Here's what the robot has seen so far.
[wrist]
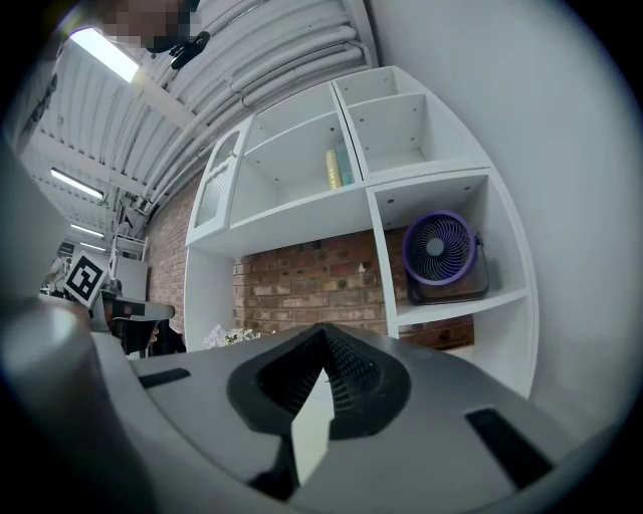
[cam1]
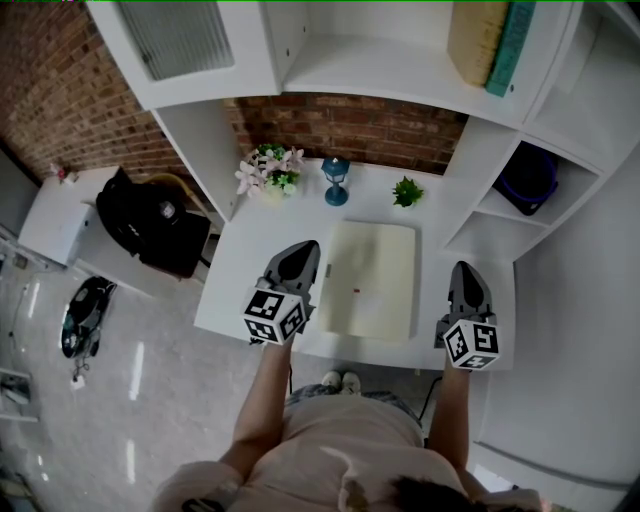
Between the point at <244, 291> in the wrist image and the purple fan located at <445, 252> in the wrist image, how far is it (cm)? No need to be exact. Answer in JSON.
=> {"value_cm": 89}
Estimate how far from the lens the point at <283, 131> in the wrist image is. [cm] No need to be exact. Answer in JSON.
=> {"value_cm": 71}
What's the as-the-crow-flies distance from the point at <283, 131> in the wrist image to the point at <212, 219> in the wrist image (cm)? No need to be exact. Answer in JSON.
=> {"value_cm": 64}
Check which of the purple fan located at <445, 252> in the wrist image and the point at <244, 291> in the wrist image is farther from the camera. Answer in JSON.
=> {"value": "point at <244, 291> in the wrist image"}
